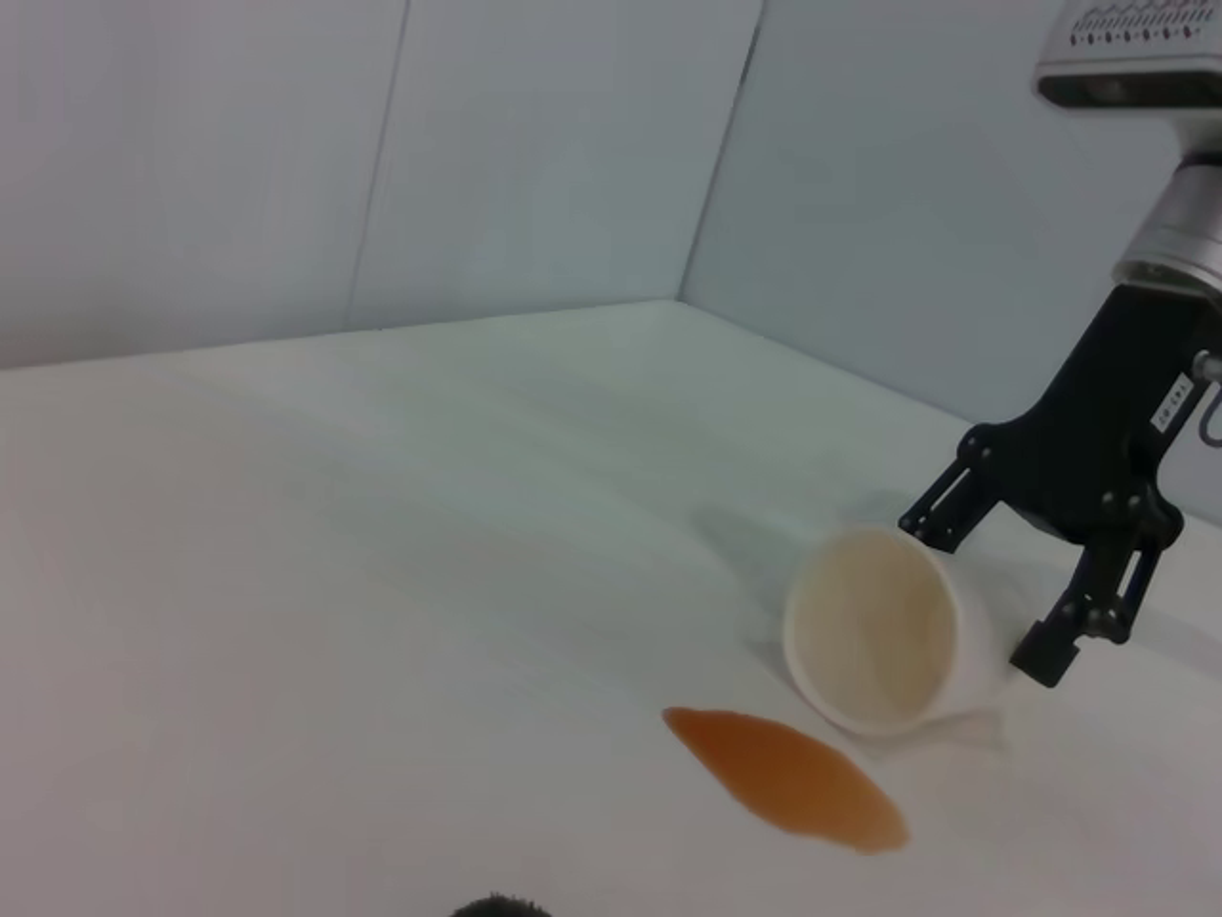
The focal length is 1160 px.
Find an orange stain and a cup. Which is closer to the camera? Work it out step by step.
Orange stain: pixel (787, 776), depth ~ 37.4 cm
Cup: pixel (883, 633), depth ~ 43.3 cm
Compare the depths: 37.4 < 43.3
Closer to the camera: orange stain
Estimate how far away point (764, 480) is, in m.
0.625
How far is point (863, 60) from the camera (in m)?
0.860
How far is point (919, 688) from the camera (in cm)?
41.5
